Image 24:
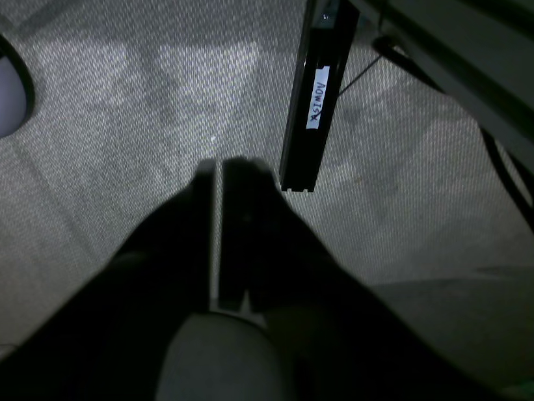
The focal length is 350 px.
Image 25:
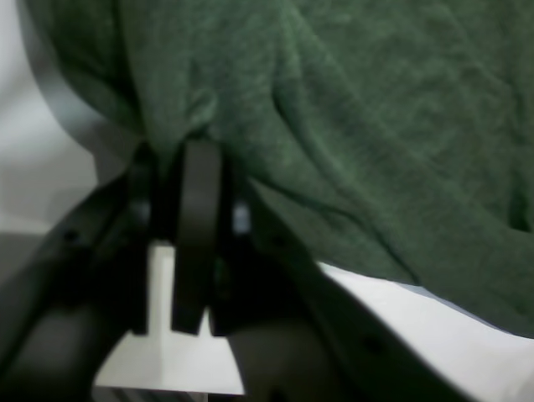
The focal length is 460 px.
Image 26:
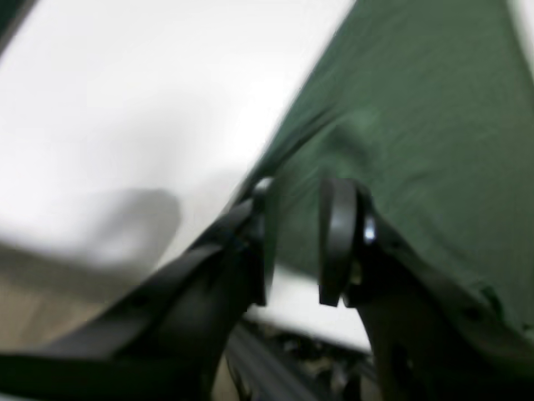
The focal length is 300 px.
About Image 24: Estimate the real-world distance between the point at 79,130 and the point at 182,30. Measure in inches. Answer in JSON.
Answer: {"result_in": 10.5}
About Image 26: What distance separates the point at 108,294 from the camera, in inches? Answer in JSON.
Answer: {"result_in": 6.5}
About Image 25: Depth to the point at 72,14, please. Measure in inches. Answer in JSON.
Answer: {"result_in": 4.0}
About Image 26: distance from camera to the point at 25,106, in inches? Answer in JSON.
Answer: {"result_in": 5.6}
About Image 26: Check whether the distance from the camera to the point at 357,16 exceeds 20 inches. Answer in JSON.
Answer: {"result": false}
